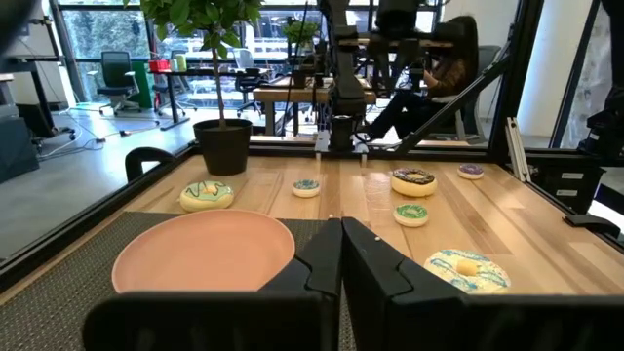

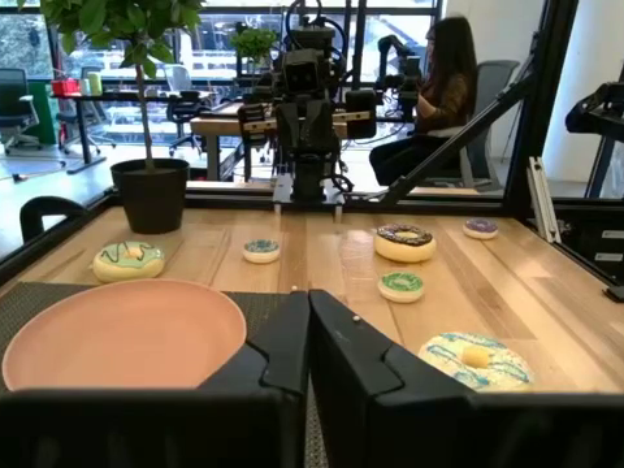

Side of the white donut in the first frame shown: right.
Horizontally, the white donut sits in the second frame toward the right.
